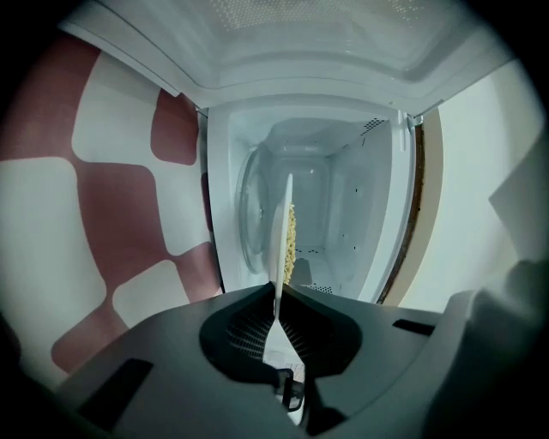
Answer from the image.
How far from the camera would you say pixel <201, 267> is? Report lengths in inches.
~5.7 inches
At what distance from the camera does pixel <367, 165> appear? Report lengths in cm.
~15.4 centimetres
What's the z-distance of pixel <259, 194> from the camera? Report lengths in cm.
~24.3 centimetres
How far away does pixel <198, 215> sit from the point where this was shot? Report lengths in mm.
~141 millimetres
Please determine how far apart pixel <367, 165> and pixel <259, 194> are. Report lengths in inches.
~7.4 inches
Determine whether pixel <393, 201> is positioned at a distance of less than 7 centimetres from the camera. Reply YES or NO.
NO
